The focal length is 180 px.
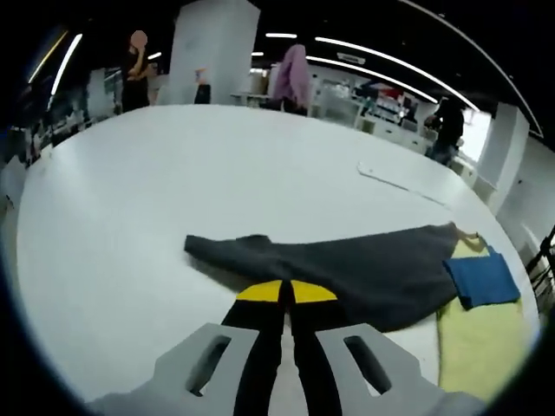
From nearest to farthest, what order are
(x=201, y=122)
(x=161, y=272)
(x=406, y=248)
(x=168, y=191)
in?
(x=161, y=272)
(x=406, y=248)
(x=168, y=191)
(x=201, y=122)

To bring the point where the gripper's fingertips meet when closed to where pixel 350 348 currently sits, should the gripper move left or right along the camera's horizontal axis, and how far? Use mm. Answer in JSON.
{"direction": "right", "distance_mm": 27}

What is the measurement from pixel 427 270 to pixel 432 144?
2550 mm

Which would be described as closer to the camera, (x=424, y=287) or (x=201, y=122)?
(x=424, y=287)

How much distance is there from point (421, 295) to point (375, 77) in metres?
6.62

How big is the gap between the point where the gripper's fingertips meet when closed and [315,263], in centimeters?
5.9

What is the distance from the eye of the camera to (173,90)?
3.646 ft

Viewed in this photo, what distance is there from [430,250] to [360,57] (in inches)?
259.21

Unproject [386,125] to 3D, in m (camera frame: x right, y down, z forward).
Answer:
(1.249, -0.974, 1.883)

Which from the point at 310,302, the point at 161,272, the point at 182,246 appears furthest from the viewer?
the point at 182,246

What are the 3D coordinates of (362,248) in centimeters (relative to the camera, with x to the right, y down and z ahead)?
(9.1, 5.2, 20.0)

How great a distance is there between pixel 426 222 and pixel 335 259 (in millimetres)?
236

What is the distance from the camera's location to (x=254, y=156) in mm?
373

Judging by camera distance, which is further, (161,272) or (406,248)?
(406,248)

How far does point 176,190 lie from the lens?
0.798ft

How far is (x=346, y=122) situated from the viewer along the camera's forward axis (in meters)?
1.97

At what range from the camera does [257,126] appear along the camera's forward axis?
589mm

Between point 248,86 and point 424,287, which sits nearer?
point 424,287

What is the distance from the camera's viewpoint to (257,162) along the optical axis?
352mm

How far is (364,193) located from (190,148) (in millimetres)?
386

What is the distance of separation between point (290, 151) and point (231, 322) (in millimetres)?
406

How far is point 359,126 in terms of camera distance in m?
2.00

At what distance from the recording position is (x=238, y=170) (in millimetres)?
316

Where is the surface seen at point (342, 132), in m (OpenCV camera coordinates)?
(0.246, -0.311, 0.730)

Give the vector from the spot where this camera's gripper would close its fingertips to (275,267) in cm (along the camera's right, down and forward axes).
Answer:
(-0.6, 0.5, 3.1)

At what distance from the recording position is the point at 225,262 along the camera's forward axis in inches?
5.97

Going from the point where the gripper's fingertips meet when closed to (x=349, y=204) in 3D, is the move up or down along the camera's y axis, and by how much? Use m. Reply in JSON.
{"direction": "up", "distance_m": 0.050}
